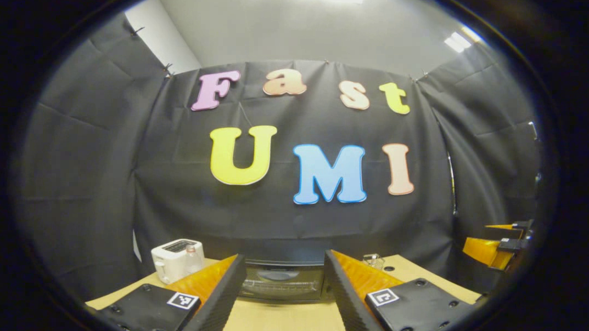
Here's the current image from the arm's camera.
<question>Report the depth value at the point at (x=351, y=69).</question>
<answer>1.056 m</answer>
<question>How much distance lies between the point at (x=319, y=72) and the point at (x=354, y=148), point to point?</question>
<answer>0.640 m</answer>
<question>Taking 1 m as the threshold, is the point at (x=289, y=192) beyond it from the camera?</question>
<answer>No</answer>
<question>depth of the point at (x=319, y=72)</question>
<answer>1.028 m</answer>
